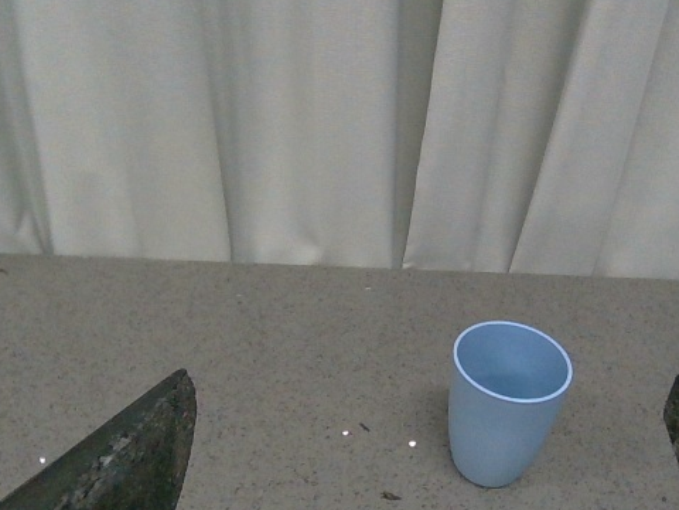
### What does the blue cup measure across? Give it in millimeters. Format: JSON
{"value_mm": 73}

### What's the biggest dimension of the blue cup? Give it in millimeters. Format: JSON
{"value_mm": 117}

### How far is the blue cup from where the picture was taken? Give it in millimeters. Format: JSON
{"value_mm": 344}

